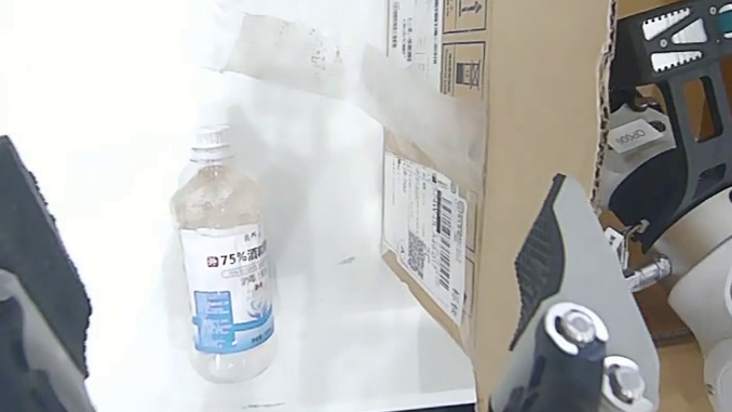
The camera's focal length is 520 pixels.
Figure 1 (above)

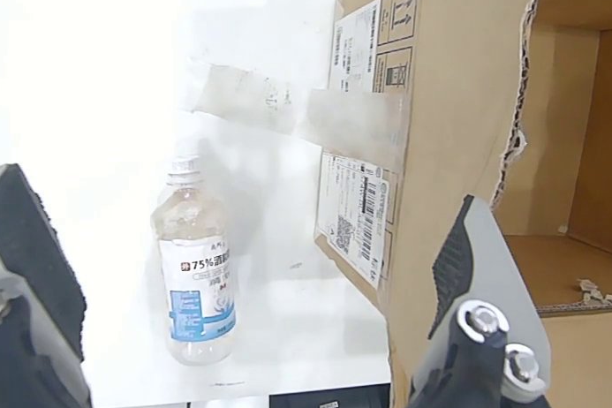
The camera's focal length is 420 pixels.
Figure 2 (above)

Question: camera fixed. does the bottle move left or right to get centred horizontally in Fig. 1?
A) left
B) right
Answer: B)

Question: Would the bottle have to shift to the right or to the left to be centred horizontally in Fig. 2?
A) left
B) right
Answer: B)

